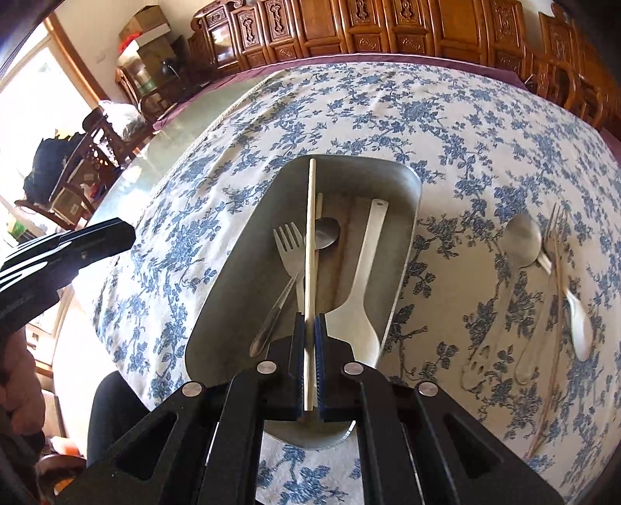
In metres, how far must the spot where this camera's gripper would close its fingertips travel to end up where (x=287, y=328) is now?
0.065

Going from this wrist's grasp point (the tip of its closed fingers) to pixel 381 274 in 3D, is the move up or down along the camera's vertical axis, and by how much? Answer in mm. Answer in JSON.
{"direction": "up", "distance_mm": 27}

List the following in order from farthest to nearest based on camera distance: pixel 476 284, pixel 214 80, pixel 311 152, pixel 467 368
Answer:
1. pixel 214 80
2. pixel 311 152
3. pixel 476 284
4. pixel 467 368

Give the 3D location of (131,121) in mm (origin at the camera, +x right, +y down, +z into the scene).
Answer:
(-1287, -1021, 1142)

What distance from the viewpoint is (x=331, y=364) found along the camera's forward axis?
83mm

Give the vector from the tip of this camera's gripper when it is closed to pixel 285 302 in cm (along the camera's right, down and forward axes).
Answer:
(-2.1, -0.3, 6.9)

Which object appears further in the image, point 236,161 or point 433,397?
point 236,161

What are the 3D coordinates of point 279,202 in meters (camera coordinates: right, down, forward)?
(-0.026, -0.053, 0.208)

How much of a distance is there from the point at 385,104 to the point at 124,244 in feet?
1.299

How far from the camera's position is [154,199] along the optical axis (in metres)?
0.369

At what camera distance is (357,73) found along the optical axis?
0.404 metres

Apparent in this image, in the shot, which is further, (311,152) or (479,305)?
(311,152)

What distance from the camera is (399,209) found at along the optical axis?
0.206m

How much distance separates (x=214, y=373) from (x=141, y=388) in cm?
13.7

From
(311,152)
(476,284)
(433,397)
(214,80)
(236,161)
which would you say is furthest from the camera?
(214,80)

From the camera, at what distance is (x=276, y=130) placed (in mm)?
348

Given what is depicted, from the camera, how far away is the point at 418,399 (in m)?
0.062

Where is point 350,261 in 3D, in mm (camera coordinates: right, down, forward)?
(35, -1, 202)

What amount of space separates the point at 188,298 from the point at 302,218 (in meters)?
0.148

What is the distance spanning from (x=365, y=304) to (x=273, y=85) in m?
0.554

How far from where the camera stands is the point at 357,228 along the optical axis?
0.701 ft

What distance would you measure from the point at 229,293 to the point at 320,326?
3.73 inches

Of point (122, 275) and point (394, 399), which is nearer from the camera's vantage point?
point (394, 399)

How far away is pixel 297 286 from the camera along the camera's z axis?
0.653ft

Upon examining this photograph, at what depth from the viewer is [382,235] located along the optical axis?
204 mm

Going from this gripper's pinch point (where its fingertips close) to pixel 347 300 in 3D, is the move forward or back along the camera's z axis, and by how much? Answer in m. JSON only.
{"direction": "forward", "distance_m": 0.043}

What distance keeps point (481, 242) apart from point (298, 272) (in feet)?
0.558
